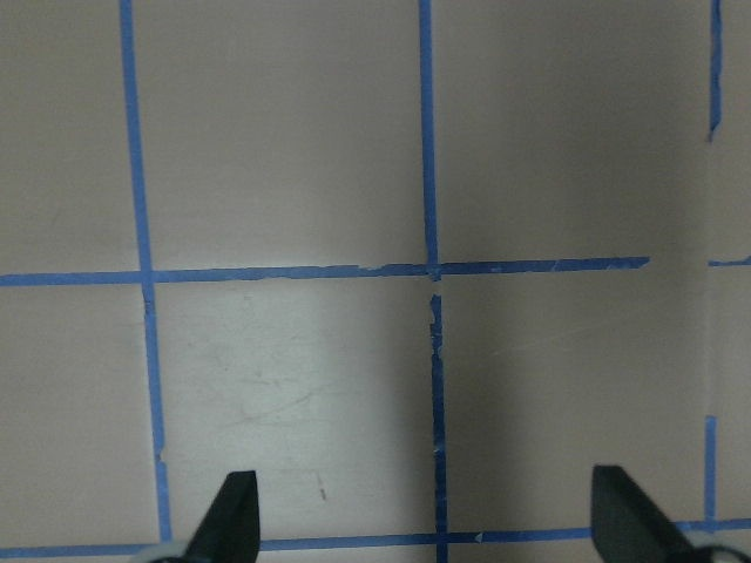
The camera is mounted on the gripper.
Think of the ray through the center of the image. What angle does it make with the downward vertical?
6 deg

